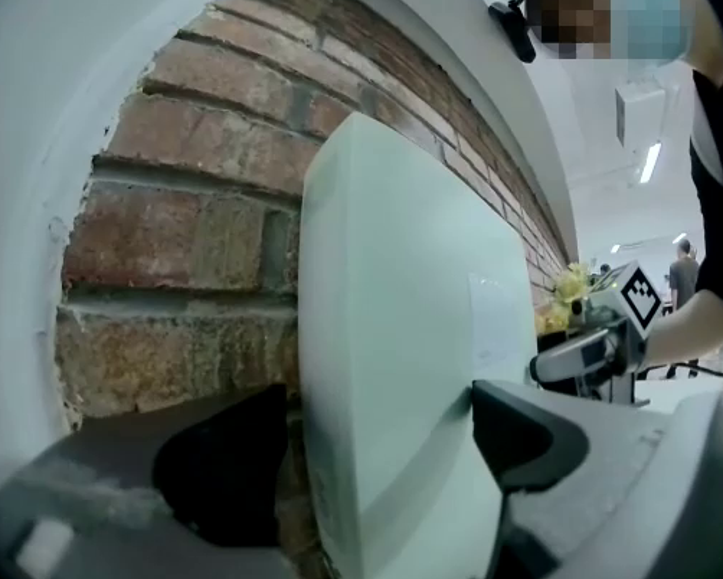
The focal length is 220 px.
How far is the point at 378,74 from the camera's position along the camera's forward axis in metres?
0.18

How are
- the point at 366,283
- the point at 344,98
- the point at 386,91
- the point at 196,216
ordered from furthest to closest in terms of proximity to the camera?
the point at 386,91, the point at 344,98, the point at 196,216, the point at 366,283

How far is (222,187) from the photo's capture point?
0.10m

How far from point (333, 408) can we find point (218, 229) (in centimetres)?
9.5

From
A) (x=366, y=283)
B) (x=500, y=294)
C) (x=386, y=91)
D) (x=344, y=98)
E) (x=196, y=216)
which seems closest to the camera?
(x=366, y=283)

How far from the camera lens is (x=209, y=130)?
3.54 inches

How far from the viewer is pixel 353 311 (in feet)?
0.20

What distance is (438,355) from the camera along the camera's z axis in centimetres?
7.8

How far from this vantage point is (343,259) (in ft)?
0.21

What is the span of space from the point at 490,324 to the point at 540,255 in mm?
789

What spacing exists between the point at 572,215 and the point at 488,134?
82.3 cm

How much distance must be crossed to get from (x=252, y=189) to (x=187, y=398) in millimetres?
109

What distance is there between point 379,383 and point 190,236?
103 mm

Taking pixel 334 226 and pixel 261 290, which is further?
pixel 261 290

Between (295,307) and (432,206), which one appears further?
(295,307)

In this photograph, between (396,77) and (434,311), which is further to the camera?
(396,77)

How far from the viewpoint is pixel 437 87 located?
0.27 metres

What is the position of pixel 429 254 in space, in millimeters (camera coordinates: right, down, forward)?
(27, -14, 83)

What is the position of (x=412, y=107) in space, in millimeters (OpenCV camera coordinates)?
(61, -228, 215)

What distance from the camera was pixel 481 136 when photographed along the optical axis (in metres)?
0.37

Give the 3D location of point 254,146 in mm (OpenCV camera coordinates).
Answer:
(-64, -83, 106)

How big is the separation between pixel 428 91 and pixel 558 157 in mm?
522

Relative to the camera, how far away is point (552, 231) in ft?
3.33
